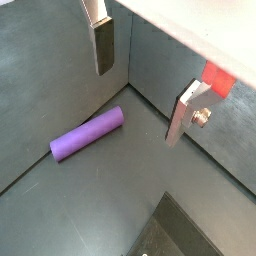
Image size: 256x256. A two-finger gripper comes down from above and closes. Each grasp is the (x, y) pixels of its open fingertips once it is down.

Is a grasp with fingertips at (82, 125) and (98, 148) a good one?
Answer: Yes

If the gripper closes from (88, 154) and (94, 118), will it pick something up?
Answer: Yes

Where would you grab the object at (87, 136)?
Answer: [[79, 124], [86, 160]]

